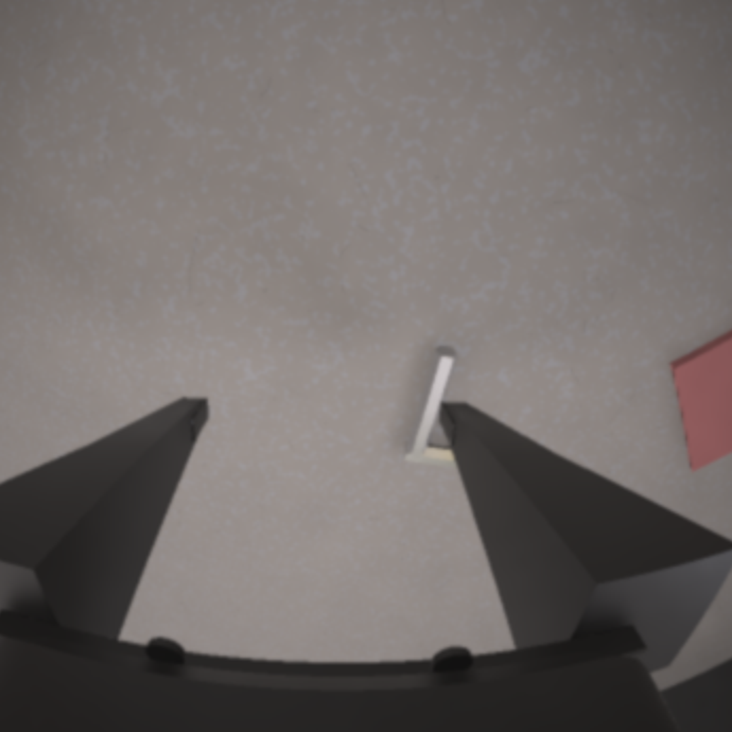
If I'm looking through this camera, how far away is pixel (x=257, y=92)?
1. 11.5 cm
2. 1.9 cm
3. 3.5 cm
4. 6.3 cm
1
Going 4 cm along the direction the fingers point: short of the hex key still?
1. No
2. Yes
1
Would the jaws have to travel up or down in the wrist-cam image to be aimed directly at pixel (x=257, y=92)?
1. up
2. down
1
